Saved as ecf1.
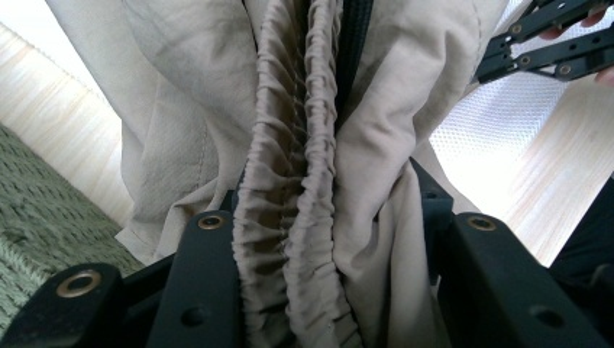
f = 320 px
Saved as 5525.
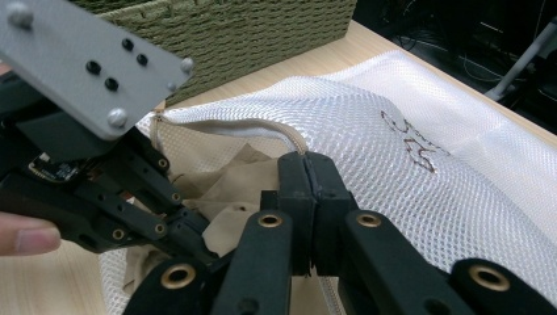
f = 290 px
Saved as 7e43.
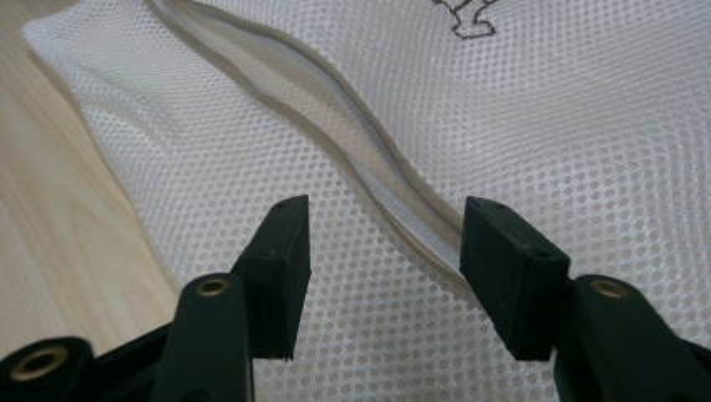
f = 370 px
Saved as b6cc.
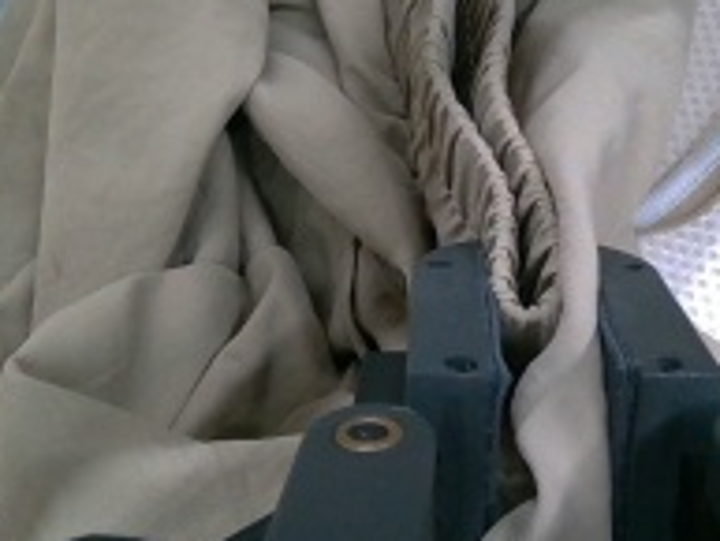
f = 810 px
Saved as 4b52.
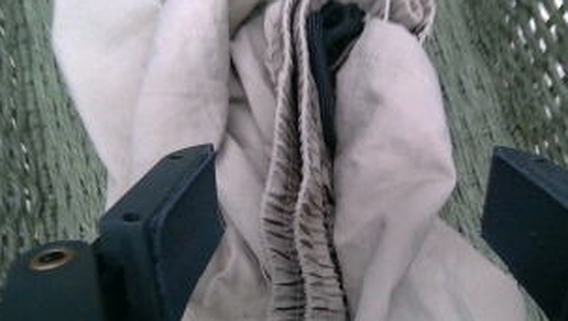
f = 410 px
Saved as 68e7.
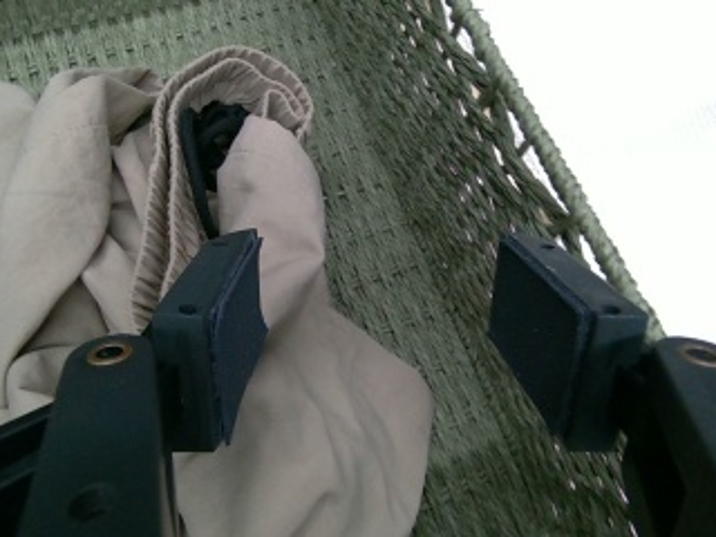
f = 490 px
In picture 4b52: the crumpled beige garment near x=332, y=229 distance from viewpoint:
13.7 centimetres.
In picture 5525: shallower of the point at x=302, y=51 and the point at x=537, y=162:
The point at x=537, y=162.
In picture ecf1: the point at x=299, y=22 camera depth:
7.6 centimetres.
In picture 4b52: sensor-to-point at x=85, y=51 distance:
20.4 centimetres.
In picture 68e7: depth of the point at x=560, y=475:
19.5 centimetres.
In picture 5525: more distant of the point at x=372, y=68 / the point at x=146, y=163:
The point at x=372, y=68.
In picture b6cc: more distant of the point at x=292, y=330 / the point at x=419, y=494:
The point at x=292, y=330.
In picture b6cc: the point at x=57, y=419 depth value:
10.8 centimetres.
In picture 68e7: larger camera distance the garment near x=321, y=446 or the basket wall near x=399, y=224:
The basket wall.
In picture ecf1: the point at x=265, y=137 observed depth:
6.8 centimetres.
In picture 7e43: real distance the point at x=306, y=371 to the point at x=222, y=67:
15.0 centimetres.
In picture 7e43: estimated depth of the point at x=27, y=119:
18.5 centimetres.
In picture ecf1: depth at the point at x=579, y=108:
29.4 centimetres.
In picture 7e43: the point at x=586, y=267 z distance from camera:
12.0 centimetres.
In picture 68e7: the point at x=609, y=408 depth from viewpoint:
8.0 centimetres.
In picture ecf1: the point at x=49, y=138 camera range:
26.7 centimetres.
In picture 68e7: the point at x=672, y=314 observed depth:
25.9 centimetres.
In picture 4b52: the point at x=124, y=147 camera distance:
19.4 centimetres.
